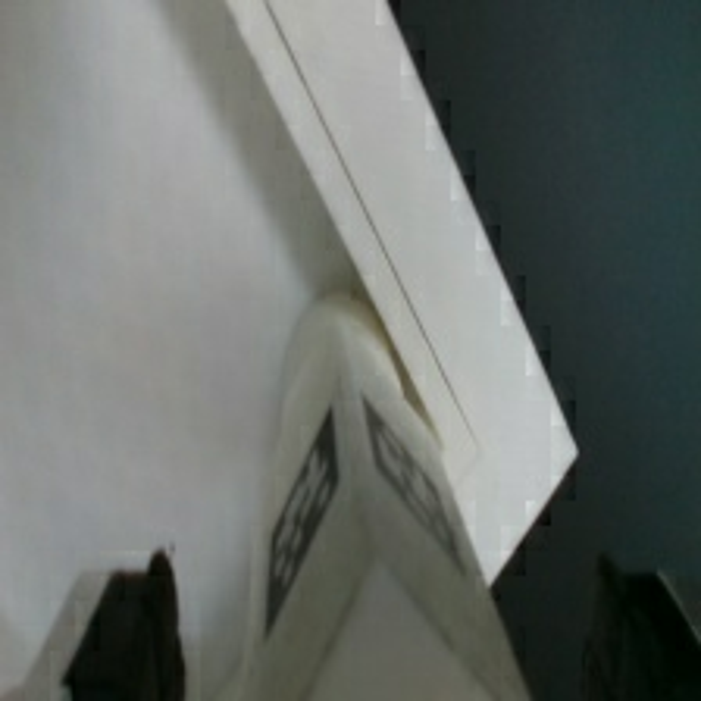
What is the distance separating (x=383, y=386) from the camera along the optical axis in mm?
120

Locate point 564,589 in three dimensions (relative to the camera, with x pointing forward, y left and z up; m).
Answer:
(0.180, -0.076, -0.050)

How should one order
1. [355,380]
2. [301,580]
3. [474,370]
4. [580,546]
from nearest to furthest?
[301,580]
[355,380]
[474,370]
[580,546]

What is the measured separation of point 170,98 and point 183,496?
0.220 ft

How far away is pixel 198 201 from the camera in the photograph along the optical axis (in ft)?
0.47

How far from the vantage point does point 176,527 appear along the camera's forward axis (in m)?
0.15

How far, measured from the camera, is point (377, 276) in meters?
0.12

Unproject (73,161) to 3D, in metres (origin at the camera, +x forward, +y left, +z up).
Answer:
(0.136, 0.077, 0.028)

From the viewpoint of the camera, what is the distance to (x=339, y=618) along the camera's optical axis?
61 millimetres

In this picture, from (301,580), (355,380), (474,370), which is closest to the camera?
(301,580)

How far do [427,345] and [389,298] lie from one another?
0.01m

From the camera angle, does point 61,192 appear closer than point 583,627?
Yes

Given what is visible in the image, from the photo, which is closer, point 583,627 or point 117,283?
point 117,283

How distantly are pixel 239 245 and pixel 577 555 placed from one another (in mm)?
133

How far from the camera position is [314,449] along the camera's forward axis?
96mm

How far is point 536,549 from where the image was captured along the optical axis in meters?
0.18

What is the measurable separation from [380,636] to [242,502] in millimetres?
104

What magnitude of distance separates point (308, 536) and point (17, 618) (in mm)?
125

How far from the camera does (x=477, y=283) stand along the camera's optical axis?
0.421 feet

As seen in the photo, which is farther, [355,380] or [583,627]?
[583,627]

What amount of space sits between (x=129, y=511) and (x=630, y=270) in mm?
166

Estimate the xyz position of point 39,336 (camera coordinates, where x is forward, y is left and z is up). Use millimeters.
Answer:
(142, 91, 1)

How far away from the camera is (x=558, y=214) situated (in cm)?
15.8
